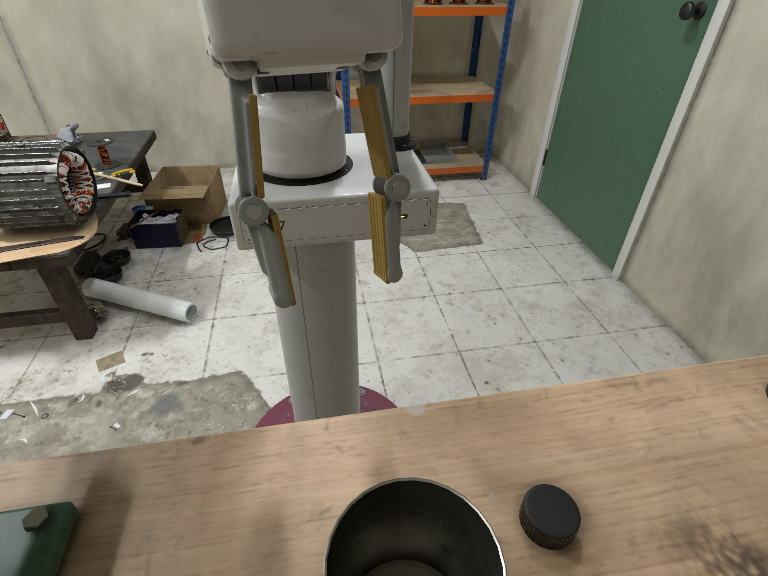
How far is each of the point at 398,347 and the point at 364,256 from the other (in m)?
0.628

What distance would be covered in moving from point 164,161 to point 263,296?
1595 millimetres

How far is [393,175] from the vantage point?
27.5 centimetres

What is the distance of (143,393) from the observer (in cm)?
146.4

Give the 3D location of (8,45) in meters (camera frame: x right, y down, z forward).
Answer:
(-2.001, -1.292, 2.381)

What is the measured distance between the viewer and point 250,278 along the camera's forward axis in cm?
198.1

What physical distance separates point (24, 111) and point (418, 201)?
9.787 ft

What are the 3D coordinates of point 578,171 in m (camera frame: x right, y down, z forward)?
(0.967, -0.579, 2.222)

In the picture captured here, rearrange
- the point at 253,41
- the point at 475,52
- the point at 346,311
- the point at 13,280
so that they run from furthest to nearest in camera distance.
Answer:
the point at 475,52
the point at 13,280
the point at 346,311
the point at 253,41

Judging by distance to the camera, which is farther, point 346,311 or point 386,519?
point 346,311

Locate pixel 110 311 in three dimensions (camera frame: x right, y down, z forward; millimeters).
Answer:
(-1096, 94, 1791)

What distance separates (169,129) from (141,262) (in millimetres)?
1131

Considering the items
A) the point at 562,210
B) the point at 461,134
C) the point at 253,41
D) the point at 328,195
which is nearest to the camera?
the point at 253,41

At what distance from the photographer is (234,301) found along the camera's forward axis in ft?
6.072

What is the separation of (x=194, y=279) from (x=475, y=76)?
213.9 cm

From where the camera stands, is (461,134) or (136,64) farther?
(461,134)

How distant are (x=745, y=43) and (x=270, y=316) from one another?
5.946 feet

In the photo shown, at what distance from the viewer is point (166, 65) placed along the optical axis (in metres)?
2.565

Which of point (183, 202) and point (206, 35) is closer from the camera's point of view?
point (206, 35)

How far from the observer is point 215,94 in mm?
2701

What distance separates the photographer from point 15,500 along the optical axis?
29.0cm

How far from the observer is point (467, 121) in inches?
120.92

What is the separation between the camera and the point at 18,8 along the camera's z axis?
229.8 centimetres
